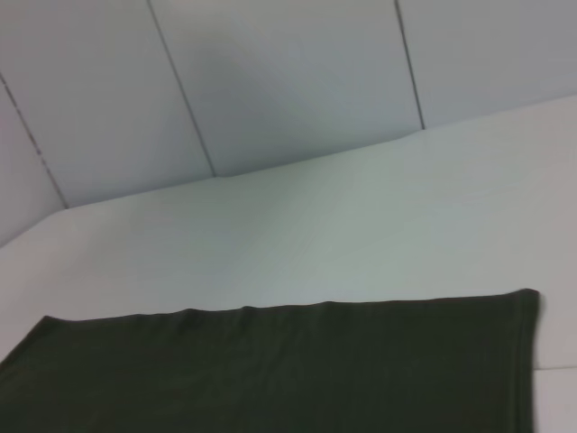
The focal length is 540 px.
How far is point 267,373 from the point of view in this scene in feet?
1.410

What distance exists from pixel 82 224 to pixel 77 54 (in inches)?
12.33

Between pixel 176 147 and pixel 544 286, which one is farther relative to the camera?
pixel 176 147

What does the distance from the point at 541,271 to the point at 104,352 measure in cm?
41.1

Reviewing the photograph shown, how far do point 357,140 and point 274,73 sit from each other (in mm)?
180

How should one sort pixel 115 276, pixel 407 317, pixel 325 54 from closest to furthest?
pixel 407 317 < pixel 115 276 < pixel 325 54

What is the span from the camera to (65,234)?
1.009 m

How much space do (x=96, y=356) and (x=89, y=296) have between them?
170mm

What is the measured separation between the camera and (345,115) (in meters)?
0.922

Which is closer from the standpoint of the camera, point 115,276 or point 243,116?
point 115,276

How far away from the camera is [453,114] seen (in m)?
0.883

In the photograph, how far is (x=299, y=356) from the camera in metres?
0.439

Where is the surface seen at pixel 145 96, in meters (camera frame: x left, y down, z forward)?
(0.272, -0.225, 1.011)

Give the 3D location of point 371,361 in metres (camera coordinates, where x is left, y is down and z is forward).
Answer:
(-0.058, 0.106, 0.406)

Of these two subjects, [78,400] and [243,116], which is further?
[243,116]

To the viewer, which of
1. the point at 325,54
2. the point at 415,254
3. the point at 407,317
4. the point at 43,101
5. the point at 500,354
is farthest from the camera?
the point at 43,101

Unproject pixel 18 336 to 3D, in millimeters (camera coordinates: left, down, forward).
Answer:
(323, 138, 648)

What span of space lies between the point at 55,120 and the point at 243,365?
84.7 centimetres

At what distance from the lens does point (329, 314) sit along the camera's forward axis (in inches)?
19.00

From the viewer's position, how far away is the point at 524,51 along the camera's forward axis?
813 mm

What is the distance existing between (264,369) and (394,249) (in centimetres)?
19.8

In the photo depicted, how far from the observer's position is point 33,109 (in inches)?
43.64

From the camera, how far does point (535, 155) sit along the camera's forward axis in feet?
2.215
